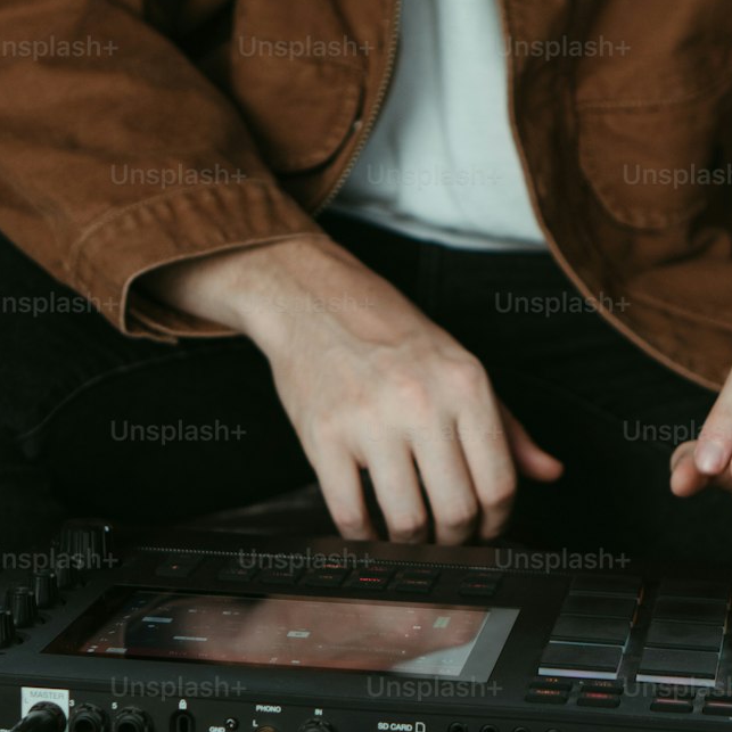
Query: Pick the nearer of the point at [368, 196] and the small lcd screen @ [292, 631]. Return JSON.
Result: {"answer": "small lcd screen @ [292, 631]"}
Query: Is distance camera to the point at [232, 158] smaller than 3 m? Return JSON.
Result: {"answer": true}
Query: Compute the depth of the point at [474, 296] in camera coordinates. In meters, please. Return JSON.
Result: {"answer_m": 1.37}
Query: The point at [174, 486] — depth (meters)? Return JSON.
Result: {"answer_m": 1.37}
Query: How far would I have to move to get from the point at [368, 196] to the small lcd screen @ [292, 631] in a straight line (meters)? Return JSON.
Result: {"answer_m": 0.46}
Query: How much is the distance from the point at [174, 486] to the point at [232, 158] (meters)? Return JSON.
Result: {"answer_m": 0.22}
